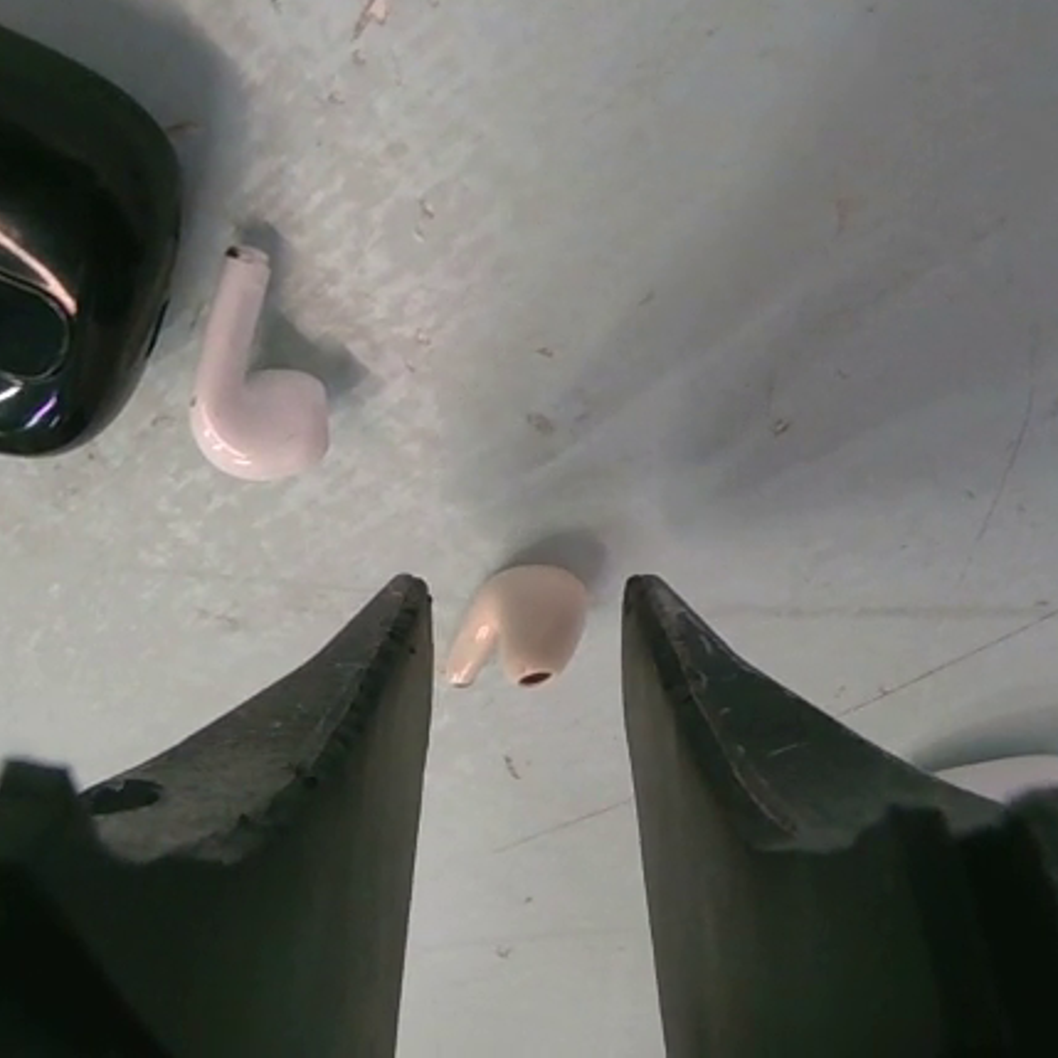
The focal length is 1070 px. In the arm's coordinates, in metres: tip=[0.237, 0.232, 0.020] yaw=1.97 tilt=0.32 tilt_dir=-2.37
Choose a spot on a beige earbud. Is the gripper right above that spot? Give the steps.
Beige earbud: pixel (521, 625)
Going straight down, the gripper lands at: (534, 530)
Offset right in the image ≈ -0.001 m
Offset up in the image ≈ -0.009 m
Image right, in the arm's axes = (cos(yaw), sin(yaw)) = (cos(1.97), sin(1.97)) = (-0.389, 0.921)
Image up, in the arm's axes = (-sin(yaw), cos(yaw)) = (-0.921, -0.389)
Move = offset right × image right + offset up × image up = -0.001 × (-0.389, 0.921) + (-0.009) × (-0.921, -0.389) = (0.009, 0.003) m
New position = tip + move = (0.237, 0.232) + (0.009, 0.003) = (0.246, 0.235) m
Distance to move = √(0.009² + 0.003²) = 0.009 m
Lined up (within 0.02 m)? 0.009 < 0.02, so yes
